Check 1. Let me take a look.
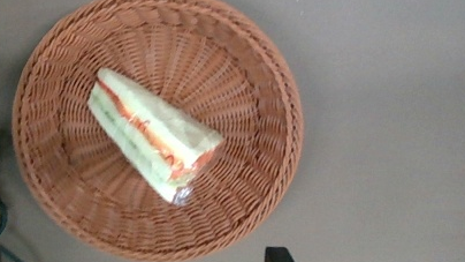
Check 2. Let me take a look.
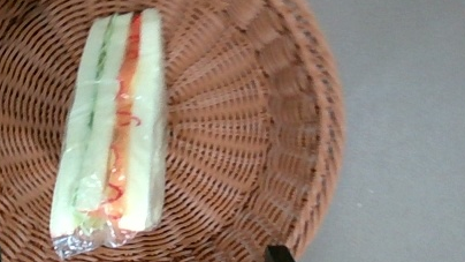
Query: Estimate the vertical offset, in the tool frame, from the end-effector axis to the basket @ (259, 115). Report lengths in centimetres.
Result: Up 2.2 cm.
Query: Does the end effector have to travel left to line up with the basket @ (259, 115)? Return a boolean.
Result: False
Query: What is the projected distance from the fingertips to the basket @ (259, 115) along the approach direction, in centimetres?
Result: 16.5 cm.
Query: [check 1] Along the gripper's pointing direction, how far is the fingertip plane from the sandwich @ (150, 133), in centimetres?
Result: 26.0 cm.
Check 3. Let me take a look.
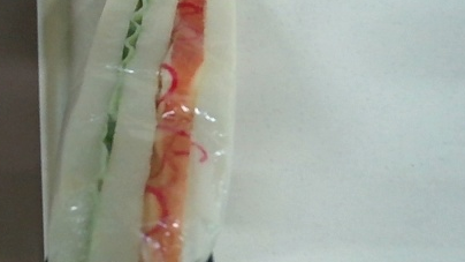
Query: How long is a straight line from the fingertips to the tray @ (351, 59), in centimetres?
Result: 12.7 cm.
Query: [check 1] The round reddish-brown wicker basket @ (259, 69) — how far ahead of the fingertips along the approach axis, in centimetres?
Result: 30.5 cm.
